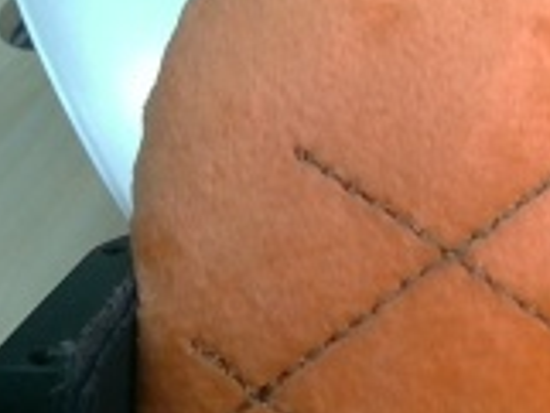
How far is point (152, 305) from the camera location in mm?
74

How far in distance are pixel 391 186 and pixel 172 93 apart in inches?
0.99

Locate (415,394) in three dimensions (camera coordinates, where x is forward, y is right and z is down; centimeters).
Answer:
(6.3, 1.2, 1.6)

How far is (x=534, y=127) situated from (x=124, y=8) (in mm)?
302

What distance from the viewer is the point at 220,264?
69 mm

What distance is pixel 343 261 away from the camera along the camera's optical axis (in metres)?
0.065

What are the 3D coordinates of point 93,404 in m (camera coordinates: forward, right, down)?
(0.068, -0.016, 0.018)

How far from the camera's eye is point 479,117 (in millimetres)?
64

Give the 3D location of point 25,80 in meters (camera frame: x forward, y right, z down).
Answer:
(0.406, -0.128, -0.066)

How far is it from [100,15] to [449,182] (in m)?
0.290

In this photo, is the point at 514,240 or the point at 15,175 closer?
the point at 514,240

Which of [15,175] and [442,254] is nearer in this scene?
[442,254]

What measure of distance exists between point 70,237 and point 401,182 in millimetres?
312

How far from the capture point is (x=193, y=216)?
0.071m

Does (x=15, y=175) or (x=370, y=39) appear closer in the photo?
(x=370, y=39)

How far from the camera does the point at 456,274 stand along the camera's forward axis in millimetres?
63

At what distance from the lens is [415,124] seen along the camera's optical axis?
6.4 cm

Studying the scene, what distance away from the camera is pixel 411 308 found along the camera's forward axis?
6.3cm

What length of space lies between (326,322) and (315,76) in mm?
22

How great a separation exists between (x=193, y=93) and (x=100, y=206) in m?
0.300

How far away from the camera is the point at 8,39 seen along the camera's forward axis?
42.1cm
